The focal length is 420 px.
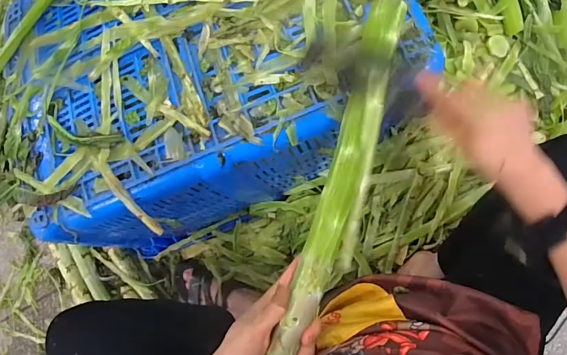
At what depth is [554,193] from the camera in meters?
0.353

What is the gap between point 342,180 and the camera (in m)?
0.403

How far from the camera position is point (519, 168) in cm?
37.2

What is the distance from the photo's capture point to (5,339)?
0.918 meters
